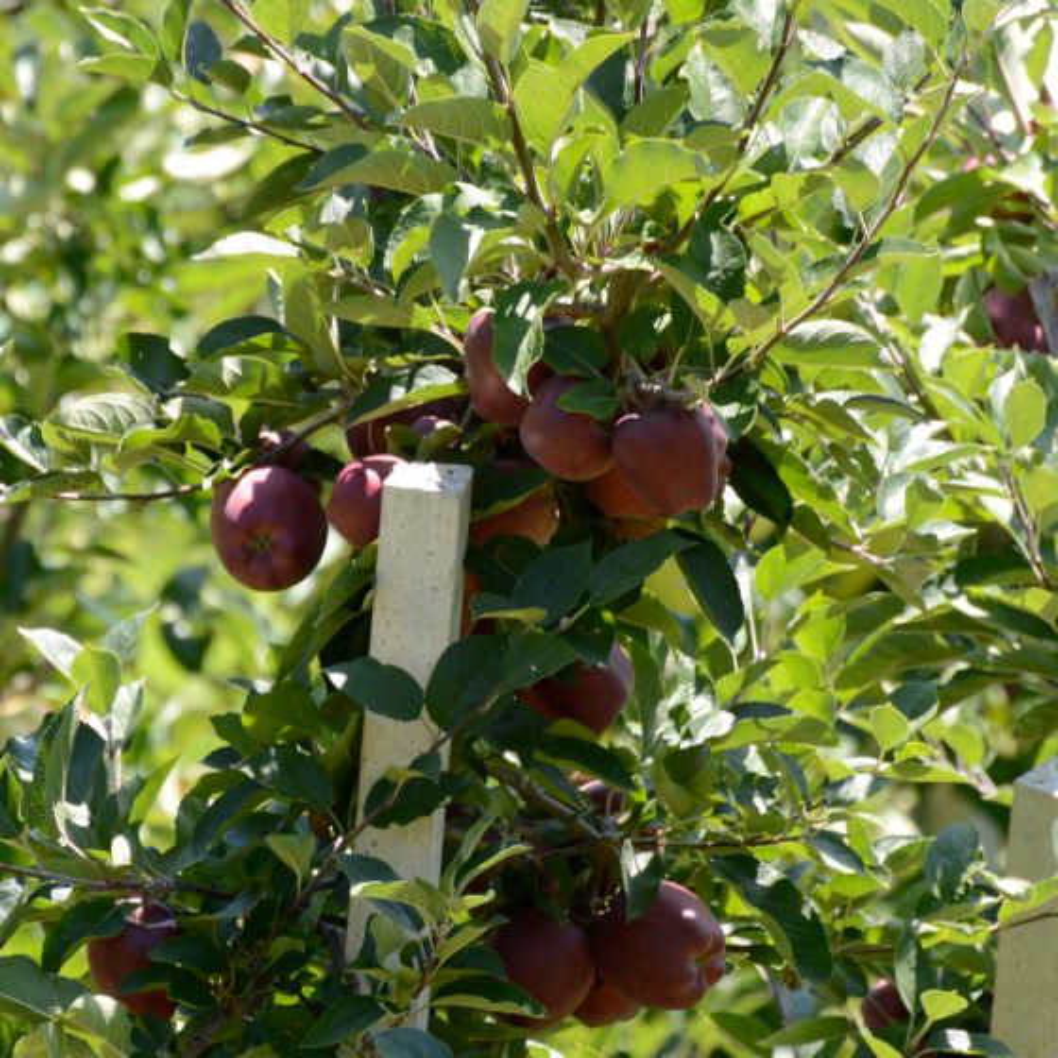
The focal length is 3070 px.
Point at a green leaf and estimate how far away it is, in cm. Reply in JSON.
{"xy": [380, 170], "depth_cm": 189.4}
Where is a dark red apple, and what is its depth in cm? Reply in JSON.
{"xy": [660, 949], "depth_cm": 200.7}
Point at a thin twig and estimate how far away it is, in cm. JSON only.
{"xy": [858, 246], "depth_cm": 190.3}
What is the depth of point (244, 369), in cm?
205.9
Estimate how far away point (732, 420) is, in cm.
190.4
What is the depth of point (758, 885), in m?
2.04
